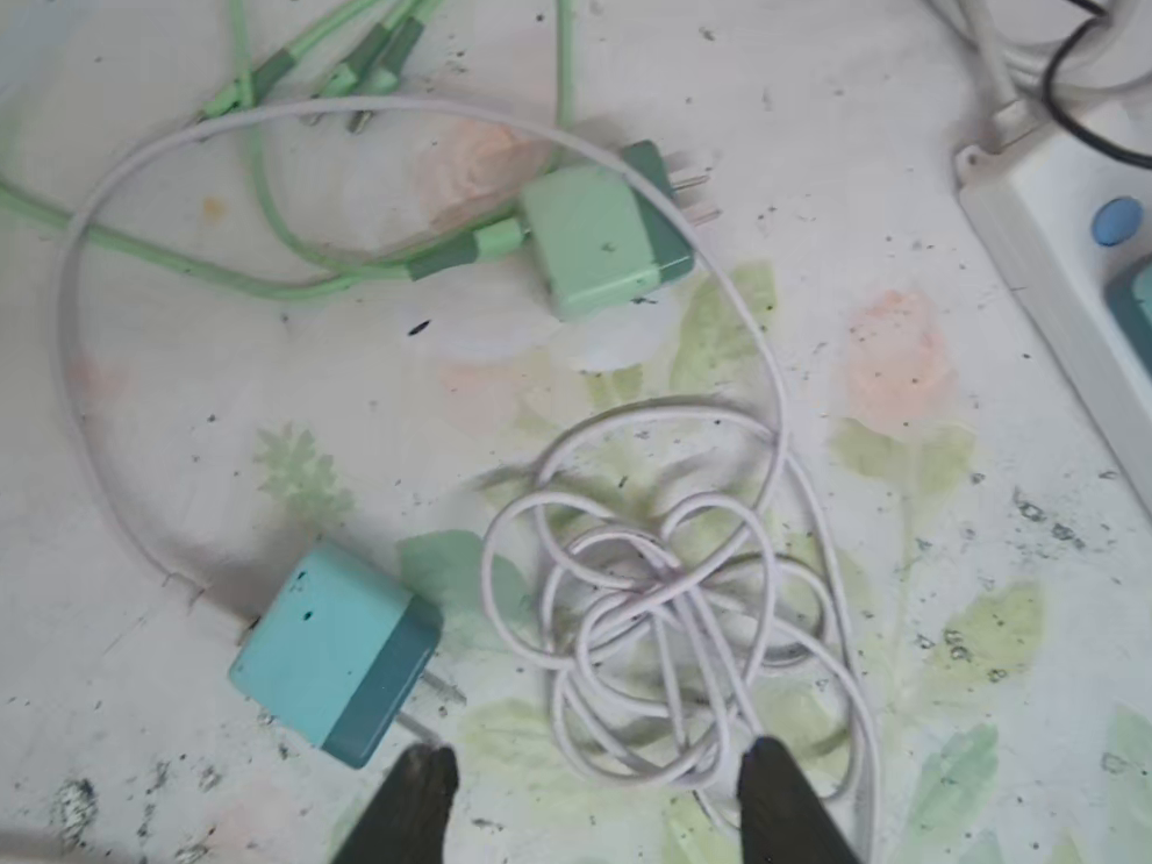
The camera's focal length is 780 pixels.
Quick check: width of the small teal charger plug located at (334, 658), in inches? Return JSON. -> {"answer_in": 1.7}
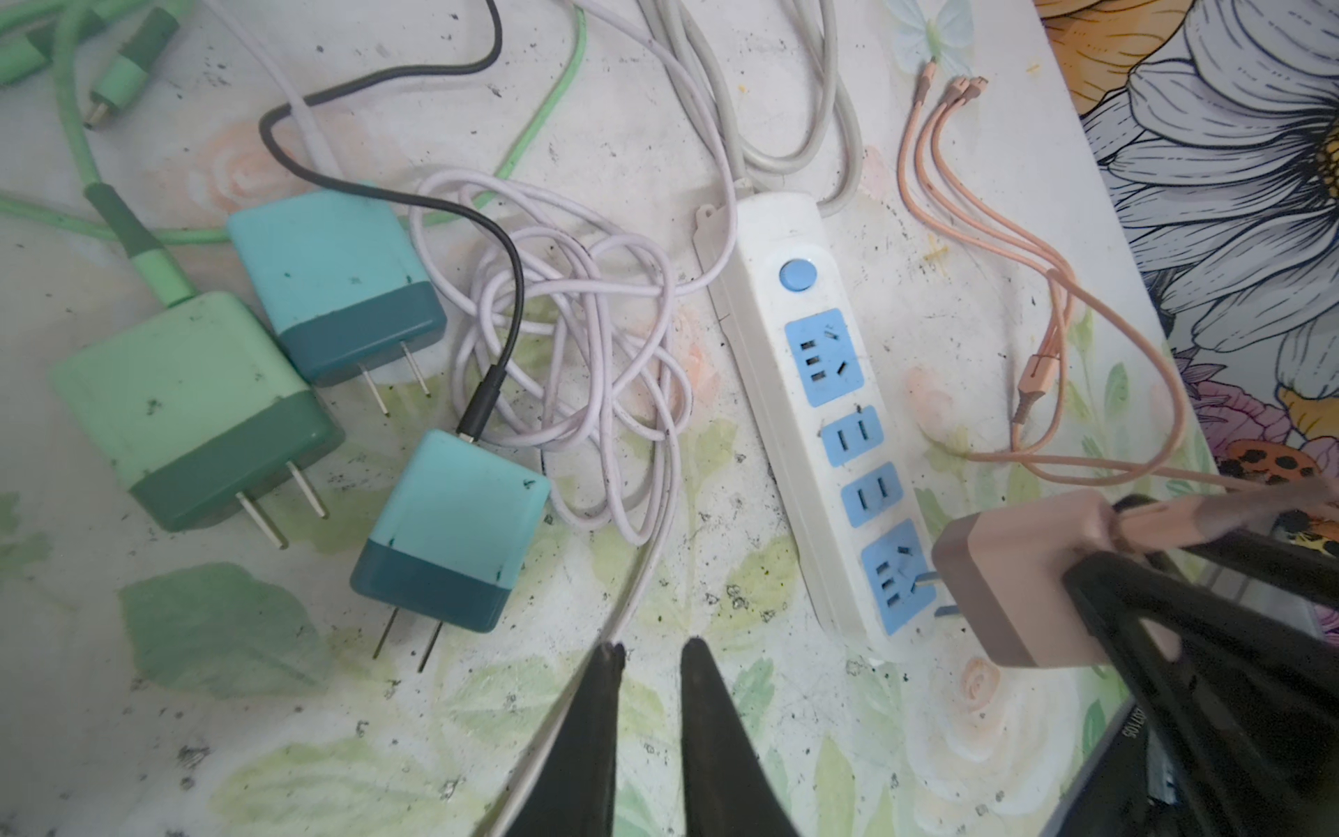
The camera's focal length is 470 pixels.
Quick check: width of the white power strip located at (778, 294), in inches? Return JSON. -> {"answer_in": 2.2}
